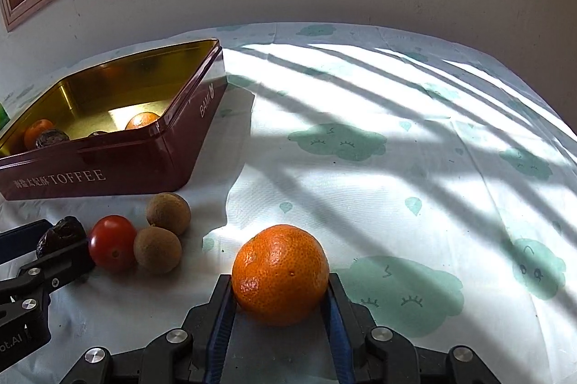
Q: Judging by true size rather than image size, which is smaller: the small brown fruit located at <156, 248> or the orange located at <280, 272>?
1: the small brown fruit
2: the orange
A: 1
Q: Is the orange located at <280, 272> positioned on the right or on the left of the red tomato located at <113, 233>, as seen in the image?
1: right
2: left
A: 1
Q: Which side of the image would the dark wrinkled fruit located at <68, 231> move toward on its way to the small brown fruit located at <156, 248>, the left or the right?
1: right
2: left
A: 1
